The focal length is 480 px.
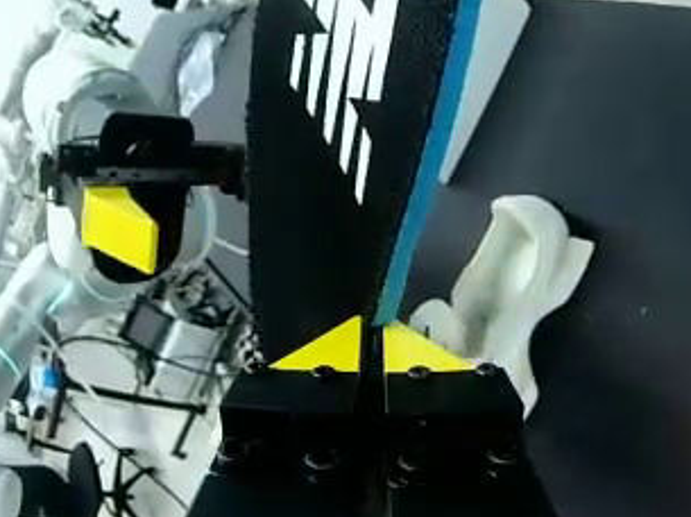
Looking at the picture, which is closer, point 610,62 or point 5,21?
point 610,62

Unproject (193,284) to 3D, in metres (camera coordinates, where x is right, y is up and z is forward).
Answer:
(-0.792, -0.159, 2.443)

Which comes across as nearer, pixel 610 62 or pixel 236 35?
pixel 610 62

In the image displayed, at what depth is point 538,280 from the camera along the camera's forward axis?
417 mm

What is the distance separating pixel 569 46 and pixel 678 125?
0.644ft

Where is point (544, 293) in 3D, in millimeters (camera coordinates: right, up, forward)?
(194, -41, 446)

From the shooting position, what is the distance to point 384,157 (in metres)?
0.107

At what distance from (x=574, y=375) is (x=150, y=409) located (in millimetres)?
2848

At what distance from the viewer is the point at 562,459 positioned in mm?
423

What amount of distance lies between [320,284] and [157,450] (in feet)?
9.586

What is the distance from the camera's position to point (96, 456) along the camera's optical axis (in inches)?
119.34

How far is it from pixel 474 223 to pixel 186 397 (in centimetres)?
205.9

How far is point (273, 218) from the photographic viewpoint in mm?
172

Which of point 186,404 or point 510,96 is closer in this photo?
point 510,96

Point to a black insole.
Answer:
(359, 46)

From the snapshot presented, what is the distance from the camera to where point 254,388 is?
8.7cm

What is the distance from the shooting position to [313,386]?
3.53 inches

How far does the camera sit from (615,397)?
0.403 meters
